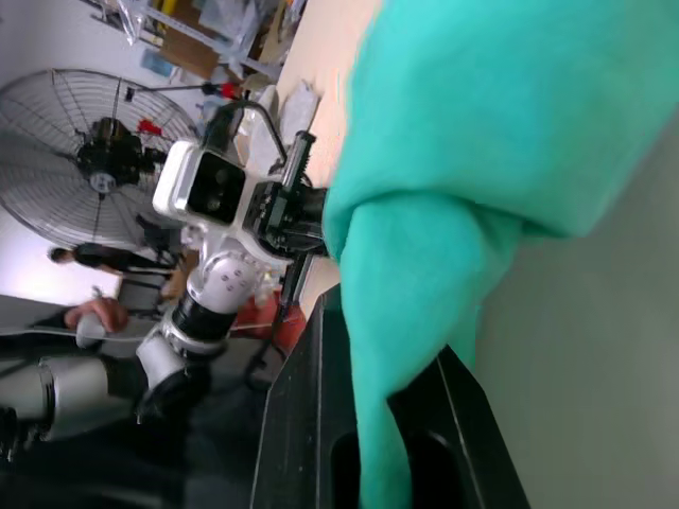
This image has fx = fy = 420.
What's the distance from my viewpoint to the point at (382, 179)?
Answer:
2.6 inches.
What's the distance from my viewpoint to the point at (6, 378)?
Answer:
13.3 inches.
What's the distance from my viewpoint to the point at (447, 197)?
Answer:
2.5 inches.
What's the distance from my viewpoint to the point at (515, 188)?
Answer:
2.6 inches.
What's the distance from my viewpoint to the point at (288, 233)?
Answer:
11.0 inches.
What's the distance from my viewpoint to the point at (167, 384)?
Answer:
15.5 inches.
